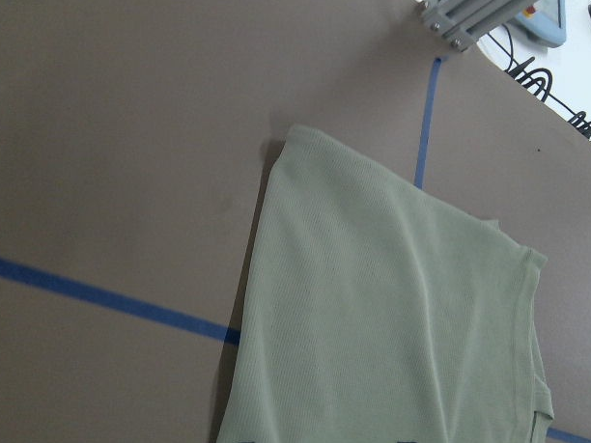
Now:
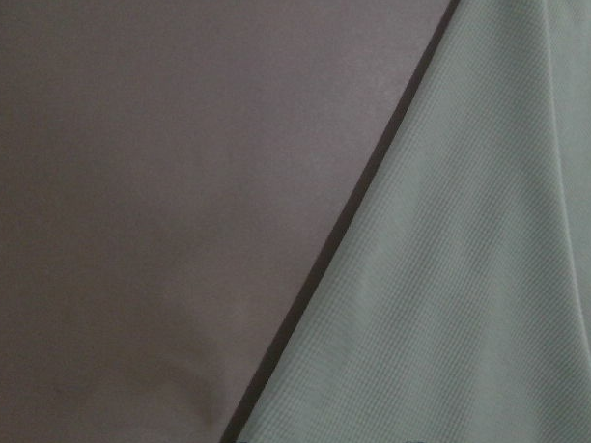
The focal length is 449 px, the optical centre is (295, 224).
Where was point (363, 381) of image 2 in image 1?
out of view
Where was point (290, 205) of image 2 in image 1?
out of view
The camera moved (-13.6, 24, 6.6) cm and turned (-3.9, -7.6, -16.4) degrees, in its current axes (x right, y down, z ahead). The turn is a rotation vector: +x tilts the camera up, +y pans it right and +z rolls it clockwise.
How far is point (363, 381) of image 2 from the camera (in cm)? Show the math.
Match in image 1: out of view, so can't triangulate
Depth ≈ 18.8 cm
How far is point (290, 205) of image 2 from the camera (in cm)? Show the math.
Match in image 1: out of view, so can't triangulate
Depth ≈ 17.9 cm
